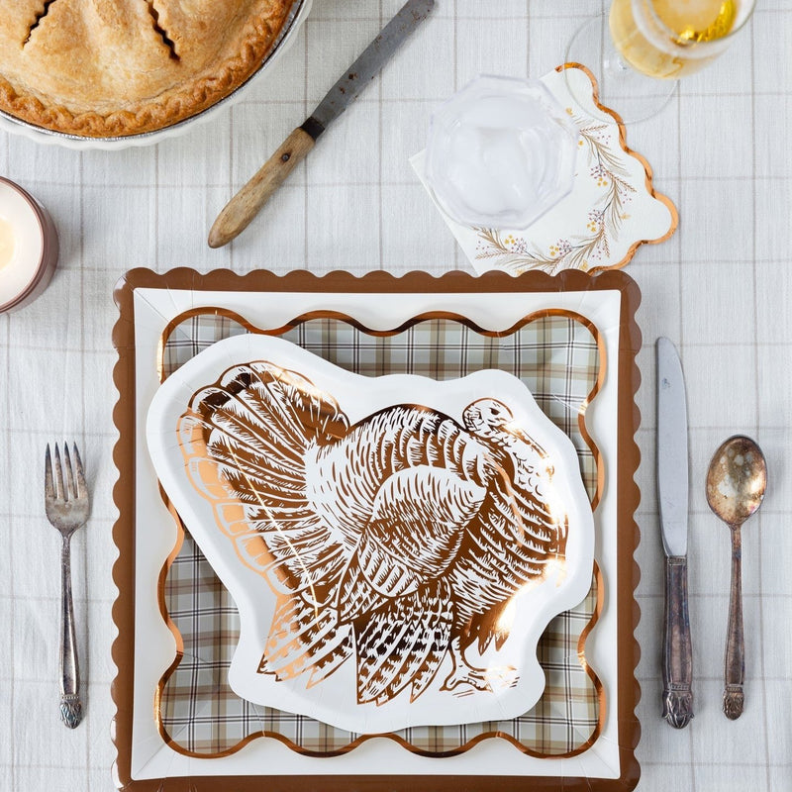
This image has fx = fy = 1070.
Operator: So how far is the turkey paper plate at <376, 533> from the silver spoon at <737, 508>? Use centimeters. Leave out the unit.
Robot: 21.9
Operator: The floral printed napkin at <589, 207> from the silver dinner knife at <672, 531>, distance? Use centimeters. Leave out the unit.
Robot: 20.3
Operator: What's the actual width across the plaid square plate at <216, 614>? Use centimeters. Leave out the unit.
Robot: 30.6
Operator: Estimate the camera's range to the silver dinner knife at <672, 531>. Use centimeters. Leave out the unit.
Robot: 64.0
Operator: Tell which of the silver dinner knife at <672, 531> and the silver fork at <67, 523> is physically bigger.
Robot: silver dinner knife
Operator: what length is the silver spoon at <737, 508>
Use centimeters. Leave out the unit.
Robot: 17.2
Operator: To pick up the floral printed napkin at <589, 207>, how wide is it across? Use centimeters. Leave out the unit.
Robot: 11.8
